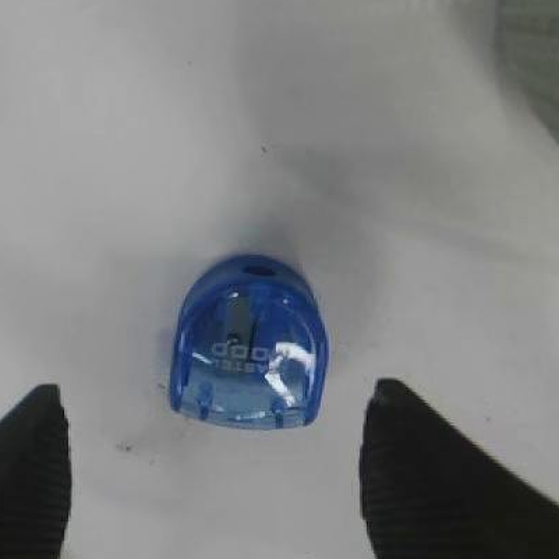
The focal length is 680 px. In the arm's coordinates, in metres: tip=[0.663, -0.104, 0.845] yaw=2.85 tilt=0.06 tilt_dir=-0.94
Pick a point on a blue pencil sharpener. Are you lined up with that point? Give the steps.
Blue pencil sharpener: pixel (251, 339)
Where the gripper would land: (216, 309)
Offset right in the image ≈ 0.008 m
Offset up in the image ≈ -0.008 m
Image right, in the arm's axes = (cos(yaw), sin(yaw)) = (cos(2.85), sin(2.85)) = (-0.958, 0.287)
Image up, in the arm's axes = (-sin(yaw), cos(yaw)) = (-0.287, -0.958)
Move = offset right × image right + offset up × image up = 0.008 × (-0.958, 0.287) + (-0.008) × (-0.287, -0.958) = (-0.005, 0.010) m
New position = tip + move = (0.663, -0.104) + (-0.005, 0.010) = (0.658, -0.094) m
Distance to move = √((-0.005)² + 0.010²) = 0.011 m
Lined up (within 0.02 m)? 0.011 < 0.02, so yes
